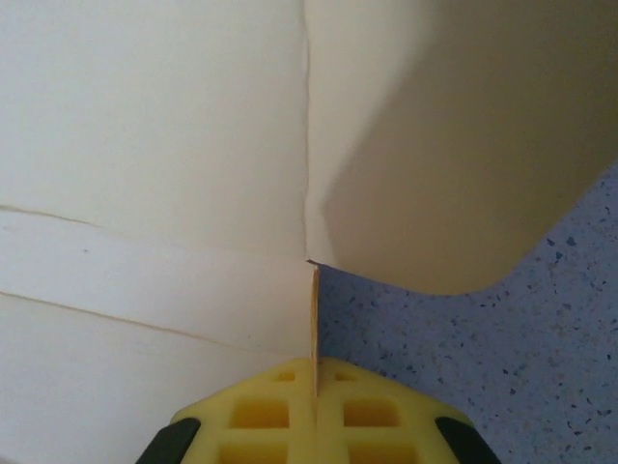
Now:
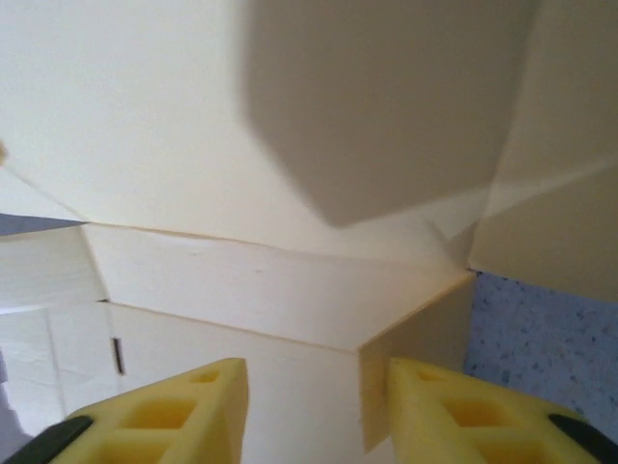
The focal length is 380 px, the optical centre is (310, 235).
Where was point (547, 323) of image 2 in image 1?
[424, 327]
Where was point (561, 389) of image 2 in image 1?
[429, 389]
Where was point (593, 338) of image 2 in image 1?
[461, 344]
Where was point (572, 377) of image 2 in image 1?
[439, 378]
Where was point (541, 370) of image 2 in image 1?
[414, 371]
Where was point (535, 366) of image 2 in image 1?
[409, 367]
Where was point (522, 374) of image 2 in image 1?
[397, 374]
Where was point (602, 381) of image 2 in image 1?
[463, 383]
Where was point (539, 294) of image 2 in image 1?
[421, 300]
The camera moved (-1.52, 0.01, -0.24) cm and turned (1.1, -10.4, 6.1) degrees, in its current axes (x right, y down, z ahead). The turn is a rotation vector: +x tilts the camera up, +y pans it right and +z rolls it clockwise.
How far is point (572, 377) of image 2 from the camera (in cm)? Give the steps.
Same point in image 1: (439, 378)
Lens distortion: small
Corrected for the turn = (439, 378) rotated by (-1.1, 10.4, -6.1) degrees = (540, 380)
Disparity in x = 540 - 572 = -32 px
Pixels from centre = 540 - 310 = 230 px
Depth = (focal length * move right - pixels from centre * move ahead) / disparity = (380 * (-1.52) - 230 * (-0.24)) / (-32) = (-577.6 - (-55.2)) / (-32) = -522.4 / (-32) = 16.3 cm
